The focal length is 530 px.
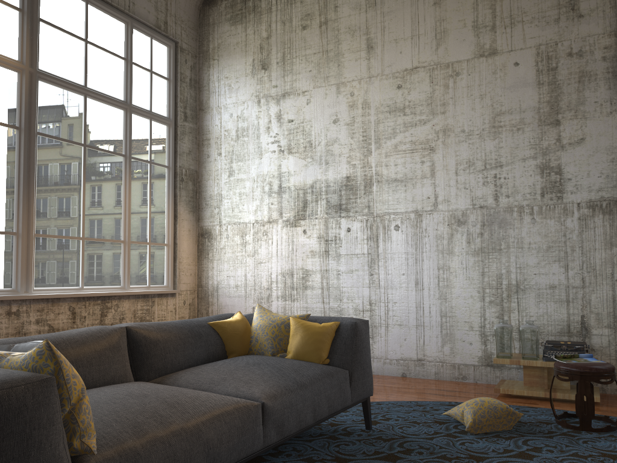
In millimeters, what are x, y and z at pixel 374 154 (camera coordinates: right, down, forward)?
(781, -1113, 6320)

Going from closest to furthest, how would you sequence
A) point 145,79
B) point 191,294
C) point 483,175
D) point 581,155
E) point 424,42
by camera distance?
1. point 581,155
2. point 483,175
3. point 424,42
4. point 145,79
5. point 191,294

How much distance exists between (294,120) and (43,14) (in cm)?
299

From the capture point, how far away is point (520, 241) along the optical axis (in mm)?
5530

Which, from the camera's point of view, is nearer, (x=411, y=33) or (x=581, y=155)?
(x=581, y=155)

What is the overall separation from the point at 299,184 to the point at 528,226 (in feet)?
9.04

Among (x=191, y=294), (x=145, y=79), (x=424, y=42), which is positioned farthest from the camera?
(x=191, y=294)

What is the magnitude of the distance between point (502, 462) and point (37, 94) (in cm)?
533

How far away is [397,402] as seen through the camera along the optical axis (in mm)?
4797

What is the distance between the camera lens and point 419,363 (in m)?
5.96

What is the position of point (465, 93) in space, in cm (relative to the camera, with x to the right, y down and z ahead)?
(172, -171, 586)

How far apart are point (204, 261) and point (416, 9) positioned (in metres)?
4.17

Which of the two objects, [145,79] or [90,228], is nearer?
[90,228]

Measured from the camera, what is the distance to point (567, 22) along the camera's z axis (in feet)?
17.8

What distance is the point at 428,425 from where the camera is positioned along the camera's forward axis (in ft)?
13.2

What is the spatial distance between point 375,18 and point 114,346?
5090 mm

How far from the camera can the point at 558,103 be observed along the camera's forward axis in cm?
542

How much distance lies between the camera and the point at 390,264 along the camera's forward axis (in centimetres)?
617

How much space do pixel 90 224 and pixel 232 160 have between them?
2.13 m

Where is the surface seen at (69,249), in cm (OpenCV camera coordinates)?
(-256, 1, 572)

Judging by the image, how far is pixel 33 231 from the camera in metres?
5.31

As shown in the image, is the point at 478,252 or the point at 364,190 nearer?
the point at 478,252

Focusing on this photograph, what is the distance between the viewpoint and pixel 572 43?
539 cm
